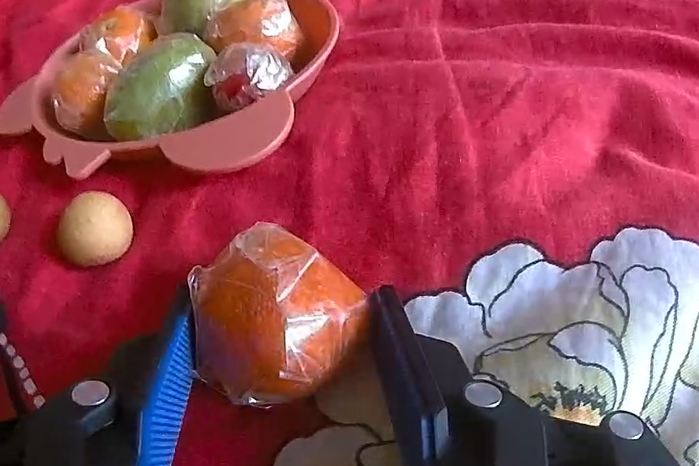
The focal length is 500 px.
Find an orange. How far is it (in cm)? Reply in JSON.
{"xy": [280, 316], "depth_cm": 9.5}
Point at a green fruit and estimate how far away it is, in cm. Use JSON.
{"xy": [158, 96], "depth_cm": 17.8}
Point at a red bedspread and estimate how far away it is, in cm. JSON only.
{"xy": [649, 173], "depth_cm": 12.3}
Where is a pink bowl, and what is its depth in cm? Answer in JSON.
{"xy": [239, 140], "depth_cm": 16.0}
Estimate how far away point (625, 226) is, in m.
0.11
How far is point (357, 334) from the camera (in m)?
0.10
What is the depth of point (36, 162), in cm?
20.1
